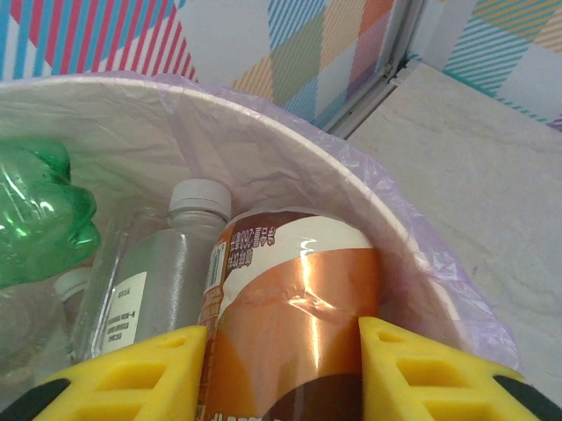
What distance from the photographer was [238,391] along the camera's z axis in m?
0.076

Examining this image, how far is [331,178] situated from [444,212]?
365mm

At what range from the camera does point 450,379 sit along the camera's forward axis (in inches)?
2.63

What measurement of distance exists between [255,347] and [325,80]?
0.441 m

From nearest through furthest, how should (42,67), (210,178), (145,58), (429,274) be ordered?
(429,274), (210,178), (42,67), (145,58)

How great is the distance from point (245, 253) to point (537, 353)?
403mm

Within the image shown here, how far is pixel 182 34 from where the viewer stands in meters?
0.232

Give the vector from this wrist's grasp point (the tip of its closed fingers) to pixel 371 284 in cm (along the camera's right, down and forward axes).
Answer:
(2.5, -1.5, 0.1)

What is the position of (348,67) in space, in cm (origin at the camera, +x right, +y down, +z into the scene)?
(10.4, -20.9, 49.5)

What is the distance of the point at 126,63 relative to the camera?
8.38 inches

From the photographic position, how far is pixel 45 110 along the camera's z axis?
13.3cm

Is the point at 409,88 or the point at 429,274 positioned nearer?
the point at 429,274

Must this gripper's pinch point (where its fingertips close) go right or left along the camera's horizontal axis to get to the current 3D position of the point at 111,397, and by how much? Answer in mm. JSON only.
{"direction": "left", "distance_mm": 29}

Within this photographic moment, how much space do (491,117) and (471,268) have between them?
23.8cm

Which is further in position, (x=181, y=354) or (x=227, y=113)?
(x=227, y=113)

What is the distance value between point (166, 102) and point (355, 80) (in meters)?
0.490

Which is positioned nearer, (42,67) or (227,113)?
(227,113)

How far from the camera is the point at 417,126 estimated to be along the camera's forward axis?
48.6 centimetres

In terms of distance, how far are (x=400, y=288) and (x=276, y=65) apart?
30.0cm

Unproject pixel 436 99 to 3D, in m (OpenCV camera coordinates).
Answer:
(0.238, -0.166, 0.507)

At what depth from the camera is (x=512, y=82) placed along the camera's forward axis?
49.2 centimetres

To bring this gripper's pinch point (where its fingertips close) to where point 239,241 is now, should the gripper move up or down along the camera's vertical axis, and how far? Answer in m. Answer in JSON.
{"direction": "up", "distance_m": 0.027}

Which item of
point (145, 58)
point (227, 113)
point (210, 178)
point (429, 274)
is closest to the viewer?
point (429, 274)

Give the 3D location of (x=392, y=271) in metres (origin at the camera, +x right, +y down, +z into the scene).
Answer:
(0.035, 0.018, 0.104)

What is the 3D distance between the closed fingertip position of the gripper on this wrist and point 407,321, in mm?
40

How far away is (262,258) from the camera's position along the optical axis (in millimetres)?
90

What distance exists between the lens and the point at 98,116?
0.131 meters
